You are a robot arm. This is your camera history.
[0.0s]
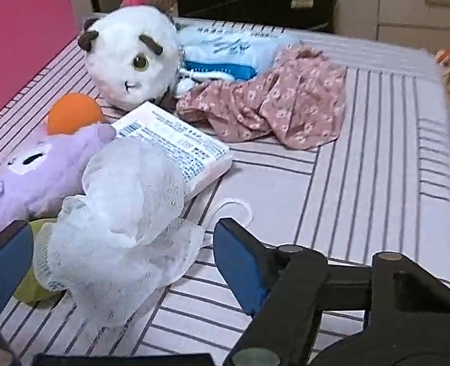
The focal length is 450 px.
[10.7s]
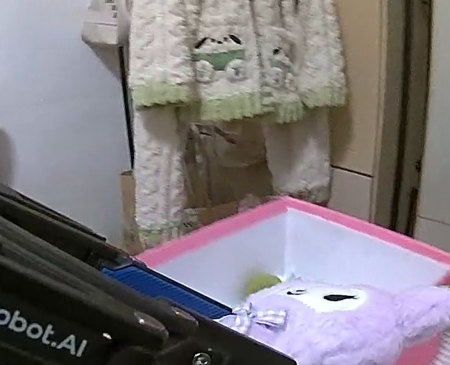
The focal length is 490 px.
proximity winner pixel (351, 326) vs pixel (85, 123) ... Pixel (351, 326).
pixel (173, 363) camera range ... 10.8 cm.
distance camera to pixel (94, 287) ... 9.7 cm.
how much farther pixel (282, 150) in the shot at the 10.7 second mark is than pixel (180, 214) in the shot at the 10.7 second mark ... 20.8 cm.
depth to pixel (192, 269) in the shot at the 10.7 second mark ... 45.3 cm.
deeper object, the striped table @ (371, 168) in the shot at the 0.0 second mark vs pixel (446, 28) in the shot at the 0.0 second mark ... Pixel (446, 28) in the shot at the 0.0 second mark.
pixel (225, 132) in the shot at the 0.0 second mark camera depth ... 30.6 cm.
